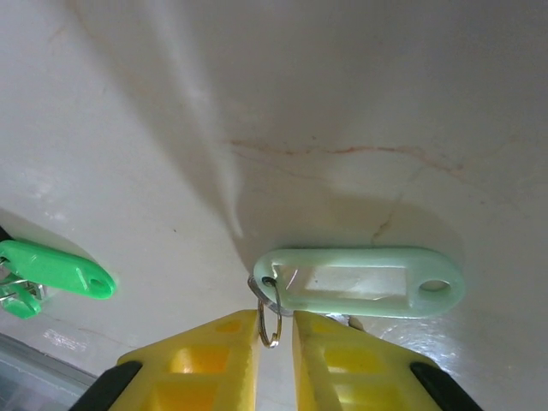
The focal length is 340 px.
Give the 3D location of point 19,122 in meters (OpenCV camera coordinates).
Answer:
(-0.065, -0.021, 0.085)

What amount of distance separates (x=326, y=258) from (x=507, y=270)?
0.04 meters

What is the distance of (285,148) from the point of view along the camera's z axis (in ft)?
0.21

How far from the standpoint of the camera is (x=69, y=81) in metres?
0.07

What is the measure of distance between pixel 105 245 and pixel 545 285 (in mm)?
118

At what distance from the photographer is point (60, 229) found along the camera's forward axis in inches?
4.43

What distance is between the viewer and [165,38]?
0.06 metres

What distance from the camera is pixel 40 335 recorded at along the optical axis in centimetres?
20.3

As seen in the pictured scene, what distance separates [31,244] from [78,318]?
5.5cm

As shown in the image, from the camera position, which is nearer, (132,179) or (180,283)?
(132,179)

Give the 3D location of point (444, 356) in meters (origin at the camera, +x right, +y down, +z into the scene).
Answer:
(0.047, 0.042, 0.092)

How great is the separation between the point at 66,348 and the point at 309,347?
197mm

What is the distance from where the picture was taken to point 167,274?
110mm

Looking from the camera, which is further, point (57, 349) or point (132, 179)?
point (57, 349)

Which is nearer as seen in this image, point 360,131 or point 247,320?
point 360,131

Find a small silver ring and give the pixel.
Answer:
(271, 321)

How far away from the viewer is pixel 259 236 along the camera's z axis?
8.4 cm

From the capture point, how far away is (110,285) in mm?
125
